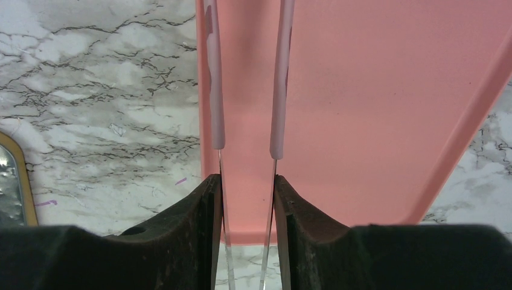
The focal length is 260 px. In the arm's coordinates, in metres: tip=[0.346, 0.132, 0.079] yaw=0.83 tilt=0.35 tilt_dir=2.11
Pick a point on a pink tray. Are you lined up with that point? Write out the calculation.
Pink tray: pixel (400, 63)
Where the gripper would land: (242, 130)
Offset right in the image ≈ 0.114 m
Offset up in the image ≈ 0.047 m
Image right, in the arm's axes = (cos(yaw), sin(yaw)) = (cos(0.83), sin(0.83)) = (0.675, 0.738)
Image up, in the arm's axes = (-sin(yaw), cos(yaw)) = (-0.738, 0.675)
Move = offset right · image right + offset up · image up = 0.114 · (0.675, 0.738) + 0.047 · (-0.738, 0.675) = (0.042, 0.116) m
New position = tip + move = (0.346, 0.132) + (0.042, 0.116) = (0.388, 0.248) m
Length of the move = √(0.042² + 0.116²) = 0.123 m
Lined up (within 0.02 m)? 0.123 ≥ 0.02, so no
